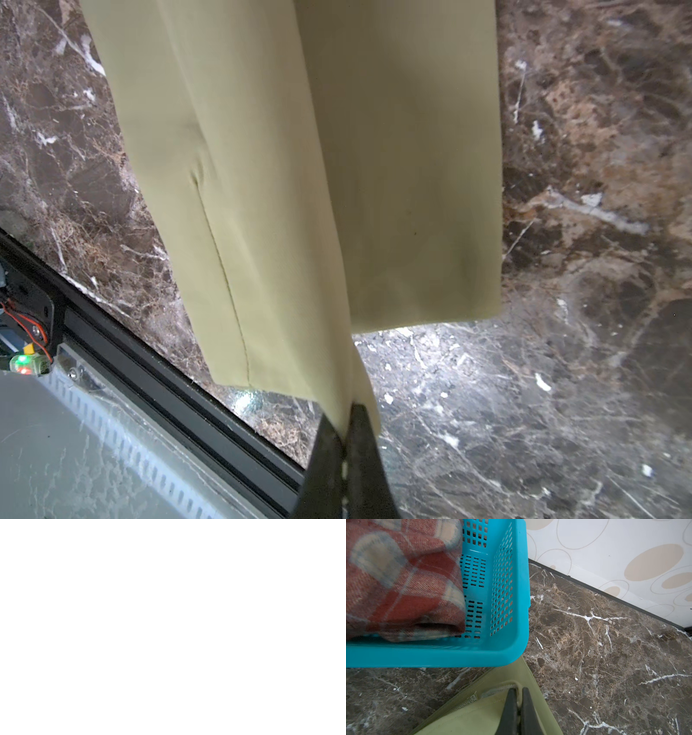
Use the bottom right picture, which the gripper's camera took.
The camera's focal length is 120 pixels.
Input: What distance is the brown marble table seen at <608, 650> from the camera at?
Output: I'd estimate 30.7 centimeters.
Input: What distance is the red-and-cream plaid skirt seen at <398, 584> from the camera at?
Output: I'd estimate 14.1 centimeters.
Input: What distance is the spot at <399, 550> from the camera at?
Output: I'd estimate 13.5 centimeters.
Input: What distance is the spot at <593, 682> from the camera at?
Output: I'd estimate 26.4 centimeters.
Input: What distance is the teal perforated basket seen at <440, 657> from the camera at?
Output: I'd estimate 9.9 centimeters.
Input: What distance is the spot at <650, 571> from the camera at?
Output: I'd estimate 33.1 centimeters.
